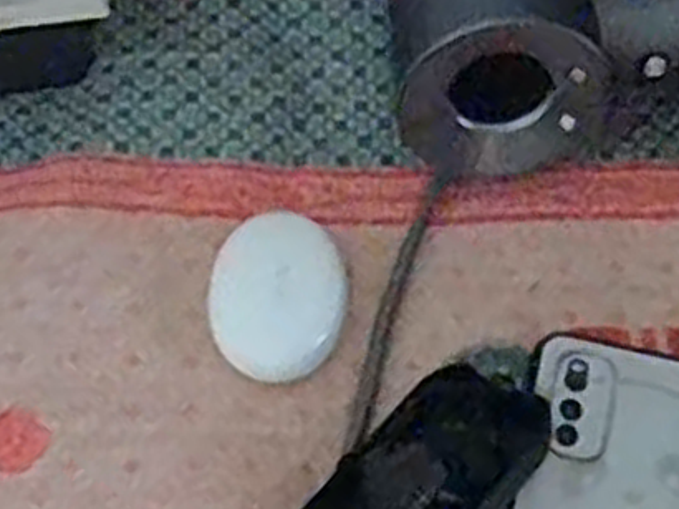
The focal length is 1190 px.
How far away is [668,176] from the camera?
0.47 m

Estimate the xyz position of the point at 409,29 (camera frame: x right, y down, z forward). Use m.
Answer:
(0.029, -0.092, 0.493)

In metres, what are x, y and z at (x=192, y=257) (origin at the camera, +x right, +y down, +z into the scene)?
(-0.055, 0.001, 0.447)

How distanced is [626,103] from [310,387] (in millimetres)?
173

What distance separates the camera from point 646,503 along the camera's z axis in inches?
16.11

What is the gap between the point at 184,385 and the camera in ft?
1.40

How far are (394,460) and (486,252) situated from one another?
3.94 inches

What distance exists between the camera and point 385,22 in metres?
0.50

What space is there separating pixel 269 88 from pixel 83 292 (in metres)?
0.12

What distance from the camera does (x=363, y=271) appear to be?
1.488 feet

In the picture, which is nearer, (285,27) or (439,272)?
(439,272)

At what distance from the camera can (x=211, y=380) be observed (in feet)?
1.40

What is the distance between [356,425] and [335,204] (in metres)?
0.09

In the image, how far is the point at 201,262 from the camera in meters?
0.45

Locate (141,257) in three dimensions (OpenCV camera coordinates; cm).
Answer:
(-7.4, 0.1, 44.2)

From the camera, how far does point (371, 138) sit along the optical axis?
0.48 metres

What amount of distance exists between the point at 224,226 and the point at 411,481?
0.12m

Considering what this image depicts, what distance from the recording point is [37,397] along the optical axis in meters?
0.41

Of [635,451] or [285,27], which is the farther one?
[285,27]

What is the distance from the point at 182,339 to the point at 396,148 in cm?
11.6
